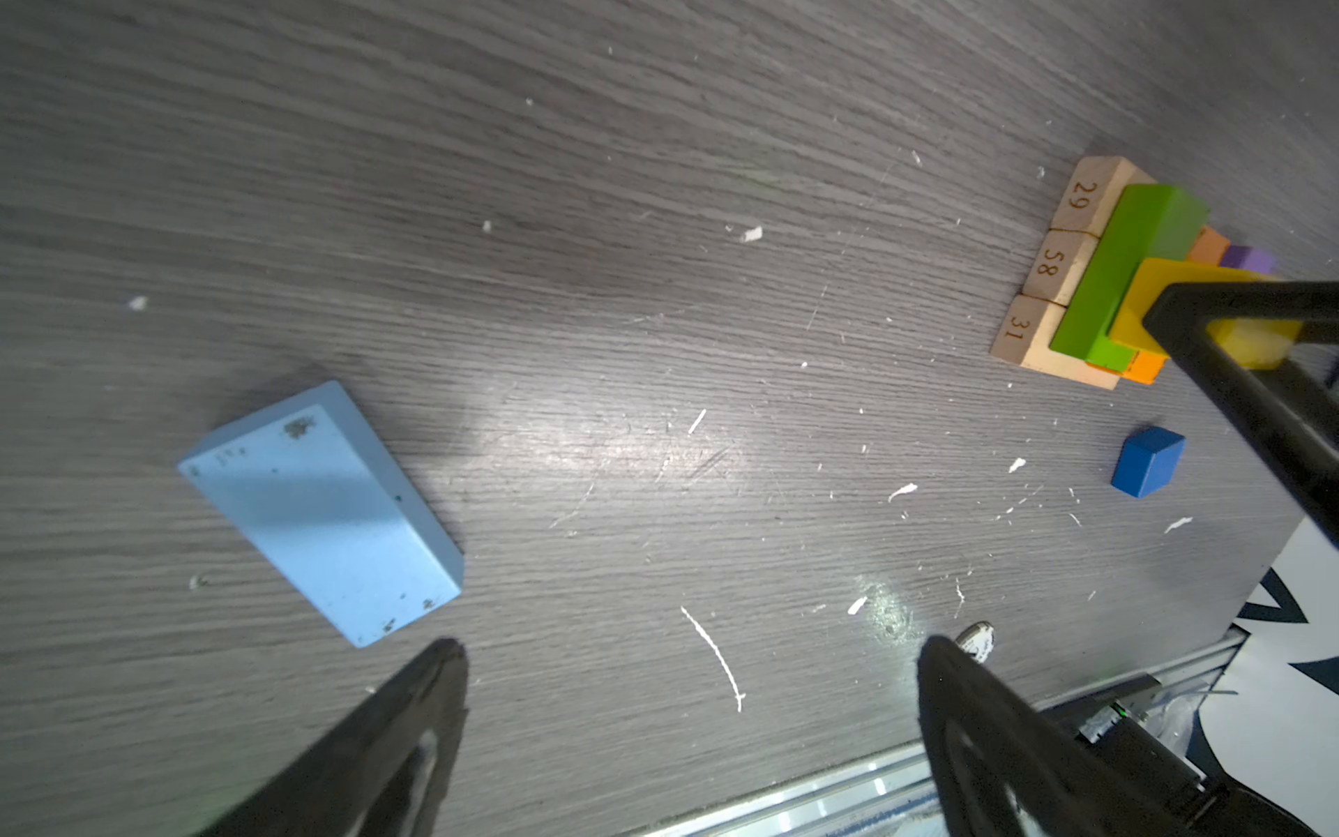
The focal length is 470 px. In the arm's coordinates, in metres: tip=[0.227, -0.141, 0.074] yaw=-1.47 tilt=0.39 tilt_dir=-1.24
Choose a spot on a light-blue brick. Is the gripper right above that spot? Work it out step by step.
Light-blue brick: at (319, 508)
Spot straight below the gripper: (601, 494)
Offset right in the picture ≈ -0.068 m
Offset up in the picture ≈ 0.020 m (as if seen from straight overhead; perspective puts the point's pixel below the landing spot)
Picture right, in the arm's axes = (cos(yaw), sin(yaw)) = (cos(-1.47), sin(-1.47)) = (0.101, -0.995)
Picture up, in the arm's axes = (-sin(yaw), cos(yaw)) = (0.995, 0.101)
Move = offset right × picture right + offset up × picture up = -0.068 × (0.101, -0.995) + 0.020 × (0.995, 0.101) = (0.013, 0.070) m
New position = tip + move = (0.227, -0.141) + (0.013, 0.070) = (0.240, -0.071) m
Length of the move = √(0.013² + 0.070²) = 0.071 m
Lined up (within 0.02 m)? 0.071 ≥ 0.02, so no
